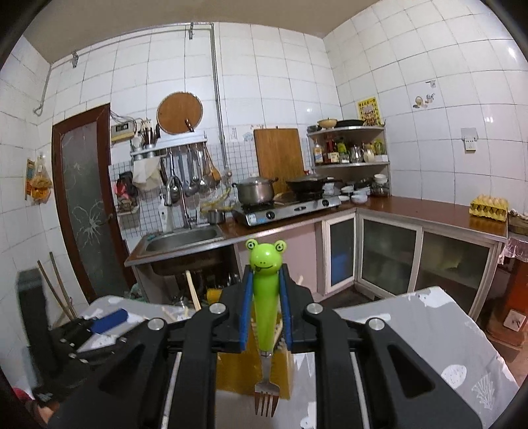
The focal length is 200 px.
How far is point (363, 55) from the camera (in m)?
1.353
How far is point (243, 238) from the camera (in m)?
1.077
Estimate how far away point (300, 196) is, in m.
1.466
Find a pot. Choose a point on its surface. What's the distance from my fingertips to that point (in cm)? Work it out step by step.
Where the fingertips would meet: at (266, 272), depth ≈ 12.9 cm
Pot: at (256, 193), depth ≈ 128.0 cm
Ahead = object depth - fingertip depth = 128.0 - 12.9 = 115.1 cm
Right of the fingertips ≈ -5.5 cm
Down from the fingertips ≈ -18.4 cm
Straight-line distance = √(ahead² + right² + down²) = √(115.1² + (-5.5)² + (-18.4)²) = 116.7 cm
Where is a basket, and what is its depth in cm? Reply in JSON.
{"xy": [231, 373], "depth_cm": 22.2}
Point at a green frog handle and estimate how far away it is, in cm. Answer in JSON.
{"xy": [265, 297], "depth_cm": 10.4}
